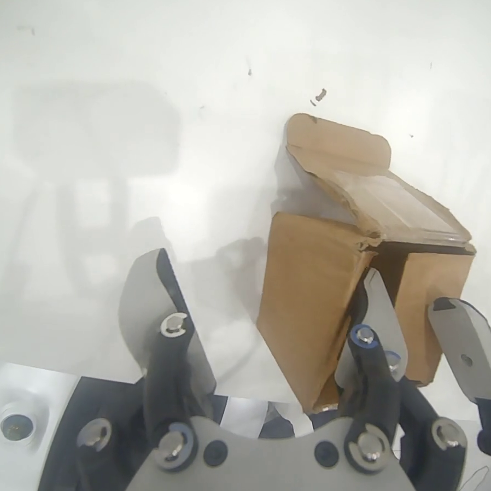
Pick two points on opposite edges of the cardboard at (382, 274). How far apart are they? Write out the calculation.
Actual size ≈ 10.7 cm
Edges: (267, 256), (462, 288)
Size in pixels = √((462 − 267)² + (288 − 256)²) = 198 px
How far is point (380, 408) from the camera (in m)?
0.069
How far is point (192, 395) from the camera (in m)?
0.074
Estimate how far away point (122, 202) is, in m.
0.133
